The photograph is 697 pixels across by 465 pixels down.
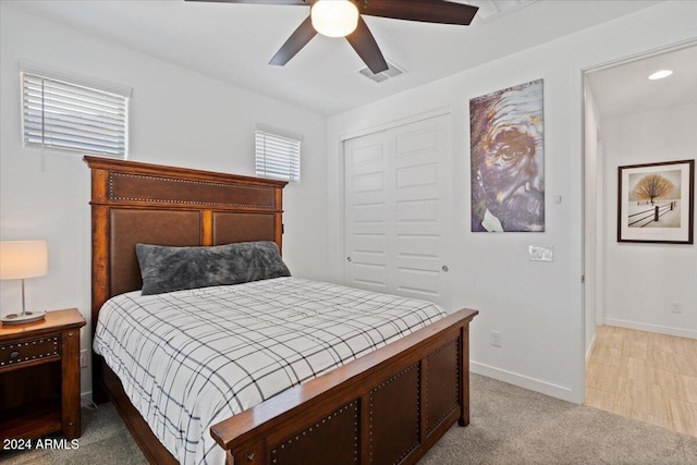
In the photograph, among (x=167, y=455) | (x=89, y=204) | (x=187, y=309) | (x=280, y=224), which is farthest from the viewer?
(x=280, y=224)

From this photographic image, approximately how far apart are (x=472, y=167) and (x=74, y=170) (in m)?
3.17

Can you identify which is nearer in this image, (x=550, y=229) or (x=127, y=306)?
(x=127, y=306)

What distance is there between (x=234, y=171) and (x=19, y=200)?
164cm

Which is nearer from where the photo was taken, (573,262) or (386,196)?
(573,262)

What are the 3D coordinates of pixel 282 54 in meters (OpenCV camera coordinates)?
(-0.42, -1.12, 2.14)

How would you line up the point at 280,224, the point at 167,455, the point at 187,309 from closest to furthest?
the point at 167,455, the point at 187,309, the point at 280,224

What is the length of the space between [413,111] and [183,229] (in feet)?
8.18

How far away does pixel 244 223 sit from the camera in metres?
3.38

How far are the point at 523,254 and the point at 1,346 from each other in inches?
137

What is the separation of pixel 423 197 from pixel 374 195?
0.66 m

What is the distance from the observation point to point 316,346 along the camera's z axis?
1414mm

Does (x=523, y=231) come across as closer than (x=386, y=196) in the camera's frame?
Yes

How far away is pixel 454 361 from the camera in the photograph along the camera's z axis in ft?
6.80

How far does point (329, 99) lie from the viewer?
150 inches

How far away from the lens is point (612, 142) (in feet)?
13.9

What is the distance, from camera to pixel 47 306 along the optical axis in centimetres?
235

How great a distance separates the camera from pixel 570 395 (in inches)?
99.3

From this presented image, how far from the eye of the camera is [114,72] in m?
2.66

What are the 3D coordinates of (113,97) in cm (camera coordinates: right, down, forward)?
(-185, -107, 268)

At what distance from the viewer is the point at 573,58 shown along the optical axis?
99.3 inches

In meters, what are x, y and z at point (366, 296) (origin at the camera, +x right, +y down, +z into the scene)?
(0.13, 0.45, 2.38)

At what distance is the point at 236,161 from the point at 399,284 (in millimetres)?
2143
